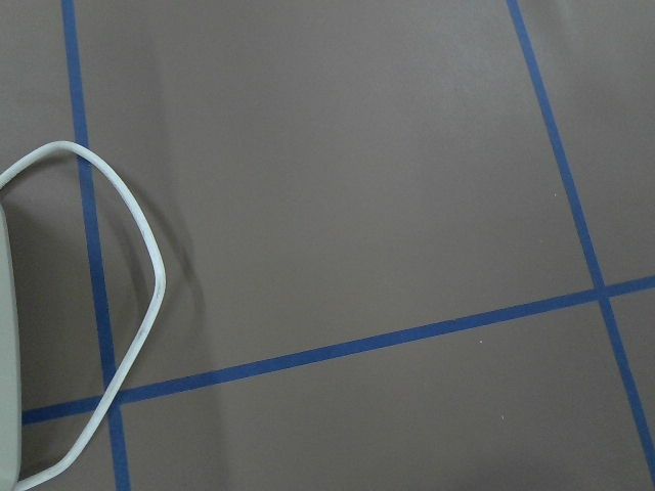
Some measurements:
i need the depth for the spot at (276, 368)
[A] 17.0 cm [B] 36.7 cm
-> [B] 36.7 cm
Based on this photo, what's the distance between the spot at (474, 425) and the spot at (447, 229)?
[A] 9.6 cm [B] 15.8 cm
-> [B] 15.8 cm
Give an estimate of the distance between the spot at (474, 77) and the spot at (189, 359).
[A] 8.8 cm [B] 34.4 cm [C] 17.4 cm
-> [B] 34.4 cm
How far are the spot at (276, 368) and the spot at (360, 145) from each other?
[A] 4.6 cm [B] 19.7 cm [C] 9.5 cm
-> [B] 19.7 cm
